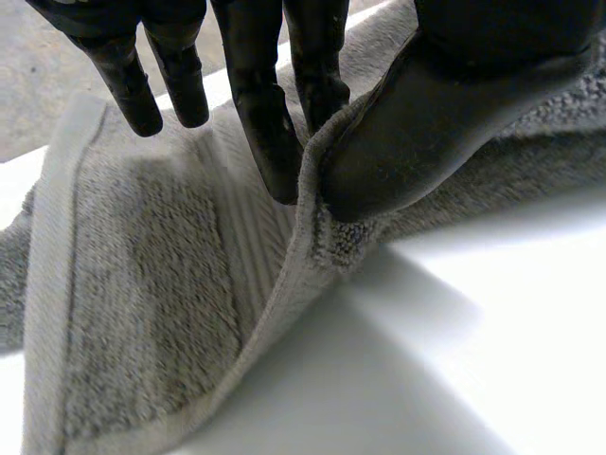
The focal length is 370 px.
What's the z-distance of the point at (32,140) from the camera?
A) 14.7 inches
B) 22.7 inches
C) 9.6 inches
B)
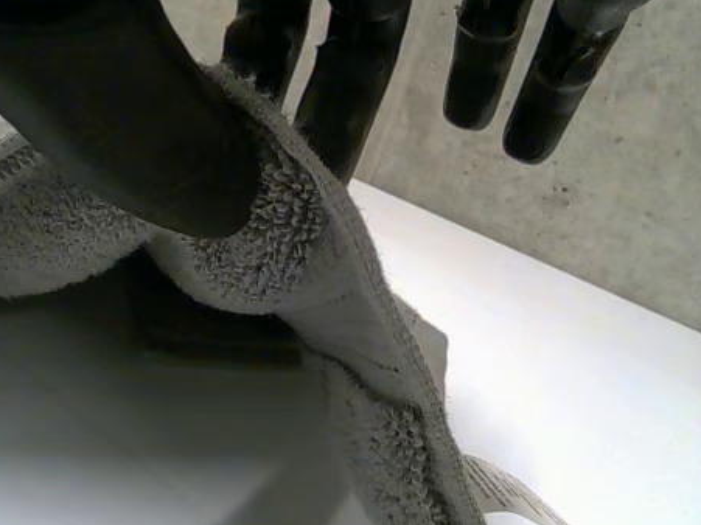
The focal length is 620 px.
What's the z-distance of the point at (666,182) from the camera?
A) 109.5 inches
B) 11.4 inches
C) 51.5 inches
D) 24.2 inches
D)
